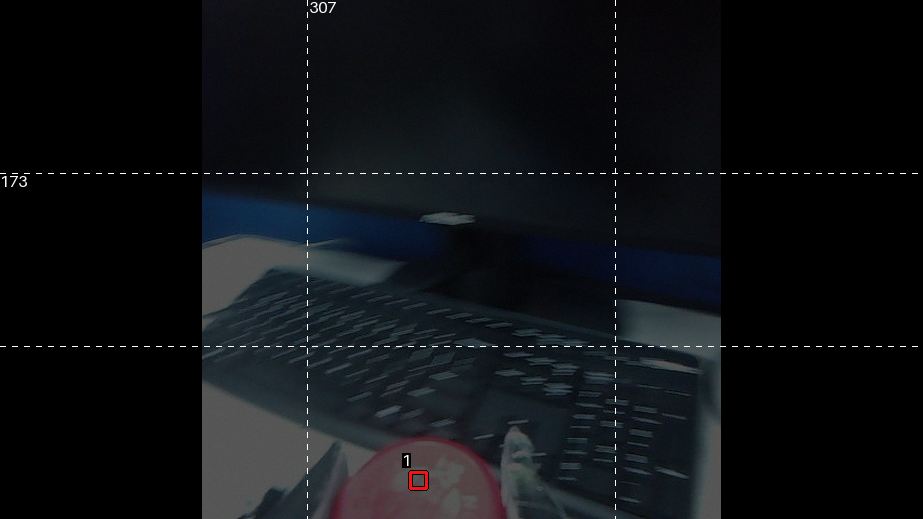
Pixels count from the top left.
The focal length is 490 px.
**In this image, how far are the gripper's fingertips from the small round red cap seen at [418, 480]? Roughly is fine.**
9 millimetres.

